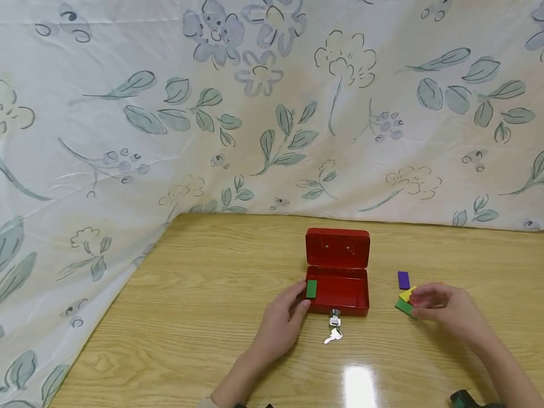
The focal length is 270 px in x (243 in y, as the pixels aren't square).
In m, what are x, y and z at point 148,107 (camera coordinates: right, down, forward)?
(-0.214, -0.188, 0.500)

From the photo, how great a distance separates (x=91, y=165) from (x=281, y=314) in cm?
41.7

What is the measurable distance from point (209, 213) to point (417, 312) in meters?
0.595

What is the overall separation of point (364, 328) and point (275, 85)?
1.807ft

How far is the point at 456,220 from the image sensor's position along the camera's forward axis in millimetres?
614

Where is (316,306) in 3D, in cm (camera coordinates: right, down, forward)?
(8.8, 22.6, 52.2)

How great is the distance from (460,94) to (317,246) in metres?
0.433

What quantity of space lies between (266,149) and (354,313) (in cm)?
44.1

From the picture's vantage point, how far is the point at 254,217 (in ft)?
2.522

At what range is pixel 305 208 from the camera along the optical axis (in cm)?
73.0

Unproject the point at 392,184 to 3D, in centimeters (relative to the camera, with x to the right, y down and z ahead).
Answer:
(29.8, -5.4, 62.5)

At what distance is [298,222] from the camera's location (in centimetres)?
72.7

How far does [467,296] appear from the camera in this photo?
0.388 m

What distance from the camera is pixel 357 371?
0.412 metres

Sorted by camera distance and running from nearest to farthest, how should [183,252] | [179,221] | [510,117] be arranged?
1. [510,117]
2. [183,252]
3. [179,221]

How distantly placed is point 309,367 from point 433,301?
258 millimetres

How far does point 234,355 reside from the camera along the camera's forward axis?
47.4 centimetres

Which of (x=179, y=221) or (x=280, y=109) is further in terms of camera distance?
(x=179, y=221)

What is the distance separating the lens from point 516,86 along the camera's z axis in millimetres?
441

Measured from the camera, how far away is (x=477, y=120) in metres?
0.494

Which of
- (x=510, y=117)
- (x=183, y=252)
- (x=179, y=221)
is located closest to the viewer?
(x=510, y=117)

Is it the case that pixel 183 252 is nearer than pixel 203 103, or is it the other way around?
pixel 203 103

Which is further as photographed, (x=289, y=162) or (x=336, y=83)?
(x=289, y=162)
